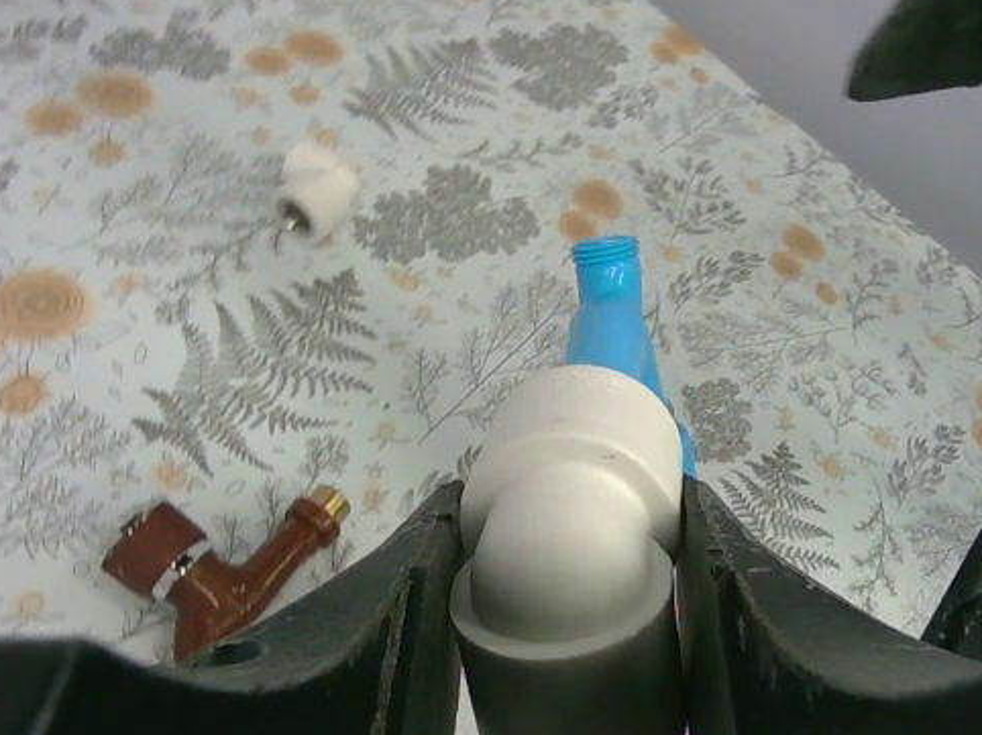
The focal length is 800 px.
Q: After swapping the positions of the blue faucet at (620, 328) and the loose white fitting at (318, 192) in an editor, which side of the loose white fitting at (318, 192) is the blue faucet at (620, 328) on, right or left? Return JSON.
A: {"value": "left"}
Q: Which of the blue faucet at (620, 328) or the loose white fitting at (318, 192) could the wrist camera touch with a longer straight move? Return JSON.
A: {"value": "the loose white fitting"}
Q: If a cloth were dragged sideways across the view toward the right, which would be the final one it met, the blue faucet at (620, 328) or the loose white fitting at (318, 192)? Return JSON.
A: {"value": "the blue faucet"}
